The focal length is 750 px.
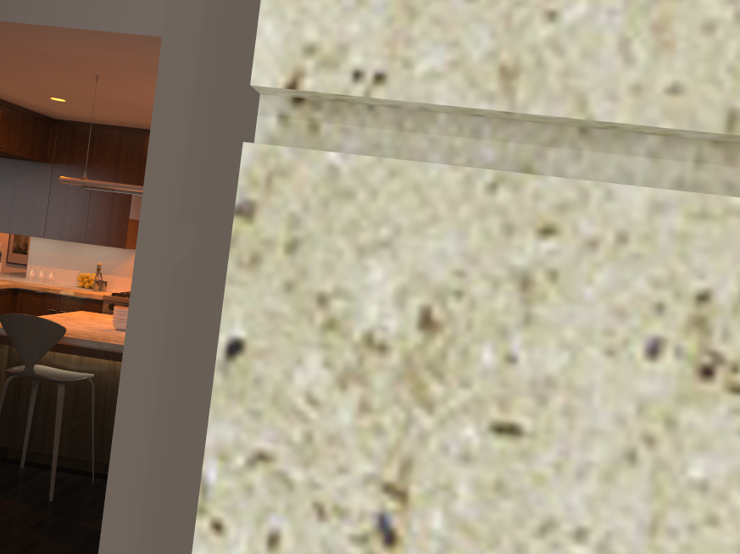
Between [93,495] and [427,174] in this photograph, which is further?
[93,495]

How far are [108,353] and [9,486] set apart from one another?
0.98 m

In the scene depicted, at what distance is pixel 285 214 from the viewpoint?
249 millimetres

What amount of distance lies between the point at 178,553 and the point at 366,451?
0.45 feet

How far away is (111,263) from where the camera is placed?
7.87 meters

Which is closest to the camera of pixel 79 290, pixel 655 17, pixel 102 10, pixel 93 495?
pixel 655 17

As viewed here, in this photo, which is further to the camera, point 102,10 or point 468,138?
point 102,10

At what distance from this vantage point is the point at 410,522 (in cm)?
25

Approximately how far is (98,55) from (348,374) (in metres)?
4.67

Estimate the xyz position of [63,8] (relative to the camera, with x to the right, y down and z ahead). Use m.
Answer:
(-1.59, -1.39, 3.87)

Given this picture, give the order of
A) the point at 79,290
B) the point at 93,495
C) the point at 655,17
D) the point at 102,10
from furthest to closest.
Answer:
the point at 79,290 → the point at 93,495 → the point at 102,10 → the point at 655,17

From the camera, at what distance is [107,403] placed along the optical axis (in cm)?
476

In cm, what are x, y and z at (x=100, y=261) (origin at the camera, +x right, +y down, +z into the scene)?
(-282, -16, 787)

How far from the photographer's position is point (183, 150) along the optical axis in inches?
13.1

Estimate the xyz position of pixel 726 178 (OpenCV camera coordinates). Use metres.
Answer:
(0.12, -0.03, 0.24)

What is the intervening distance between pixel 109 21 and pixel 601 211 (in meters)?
4.08

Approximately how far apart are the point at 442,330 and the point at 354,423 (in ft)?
0.14

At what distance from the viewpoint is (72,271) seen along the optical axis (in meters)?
7.91

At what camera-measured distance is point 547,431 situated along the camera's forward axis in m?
0.24

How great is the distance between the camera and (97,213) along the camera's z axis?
24.8 ft

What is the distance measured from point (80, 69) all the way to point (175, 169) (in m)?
5.11

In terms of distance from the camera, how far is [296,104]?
0.86ft

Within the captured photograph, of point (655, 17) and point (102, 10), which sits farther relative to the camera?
point (102, 10)
